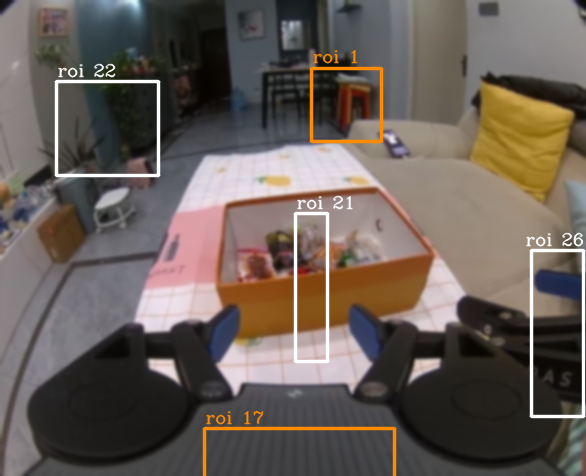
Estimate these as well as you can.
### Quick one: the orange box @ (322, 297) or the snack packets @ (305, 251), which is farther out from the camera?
The snack packets, by depth.

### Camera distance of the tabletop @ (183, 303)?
Roughly 438 mm.

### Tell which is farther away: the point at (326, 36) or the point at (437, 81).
The farther one is the point at (326, 36).

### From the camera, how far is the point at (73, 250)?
1248 mm, roughly.

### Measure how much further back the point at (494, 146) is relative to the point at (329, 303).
474 mm, approximately.

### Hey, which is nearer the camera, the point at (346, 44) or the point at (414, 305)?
The point at (414, 305) is nearer the lens.

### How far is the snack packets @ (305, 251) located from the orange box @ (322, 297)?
Somewhere around 144 mm.

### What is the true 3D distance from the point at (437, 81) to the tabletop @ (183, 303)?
Around 2916 mm.

